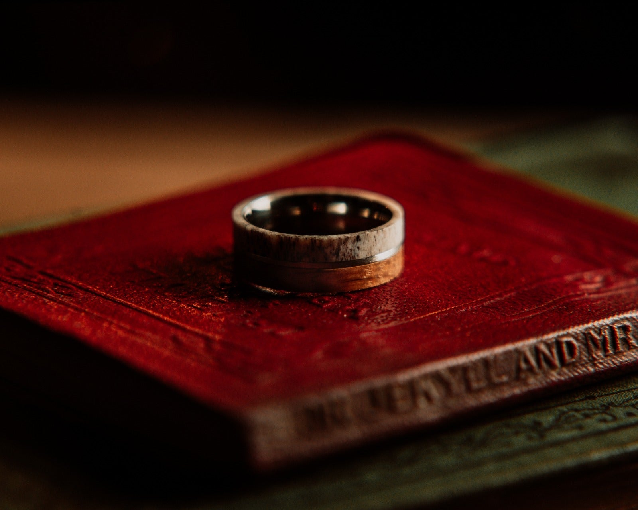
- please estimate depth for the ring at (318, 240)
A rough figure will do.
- 14 centimeters
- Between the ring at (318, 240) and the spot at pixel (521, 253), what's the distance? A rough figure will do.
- 4 centimeters
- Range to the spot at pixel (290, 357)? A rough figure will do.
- 13 centimeters
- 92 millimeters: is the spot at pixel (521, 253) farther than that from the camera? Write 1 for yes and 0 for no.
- 1
